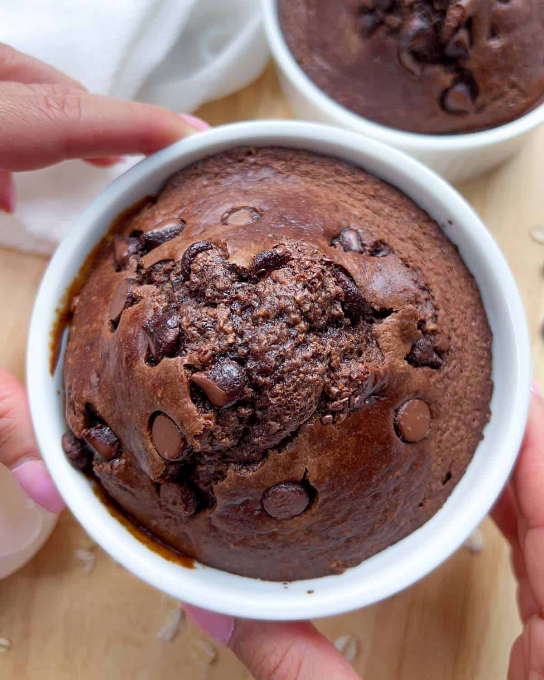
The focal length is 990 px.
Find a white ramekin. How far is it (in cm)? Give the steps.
Location: (390, 559)
Edges: (125, 175), (441, 559)
Apparent span = √((441 − 125)² + (559 − 175)²) = 497 px
Actual span ≈ 10.5 cm
Depth = focal length × actual span ÷ apparent span = 990 × 10.5 ÷ 497 = 20.9 cm
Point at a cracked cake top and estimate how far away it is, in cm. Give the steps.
Location: (277, 365)
Edges: (90, 470), (458, 259)
Apparent span = √((458 − 90)² + (470 − 259)²) = 424 px
Actual span ≈ 8.4 cm
Depth = focal length × actual span ÷ apparent span = 990 × 8.4 ÷ 424 = 19.6 cm
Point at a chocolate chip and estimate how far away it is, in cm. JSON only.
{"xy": [221, 383], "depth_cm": 18.0}
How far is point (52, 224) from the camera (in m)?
0.265
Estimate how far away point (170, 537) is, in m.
0.210
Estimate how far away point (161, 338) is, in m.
0.186
